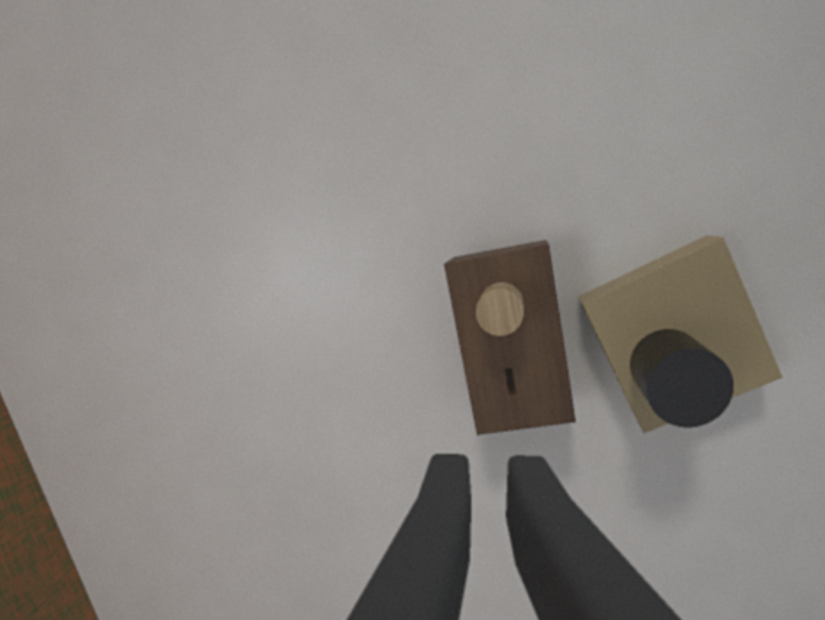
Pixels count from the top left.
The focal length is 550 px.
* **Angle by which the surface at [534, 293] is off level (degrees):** 0
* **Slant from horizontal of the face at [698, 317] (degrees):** 0
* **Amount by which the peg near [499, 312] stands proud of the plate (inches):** 1
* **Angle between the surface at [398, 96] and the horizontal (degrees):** 0
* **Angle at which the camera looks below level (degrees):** 75
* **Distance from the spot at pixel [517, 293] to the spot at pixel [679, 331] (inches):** 4
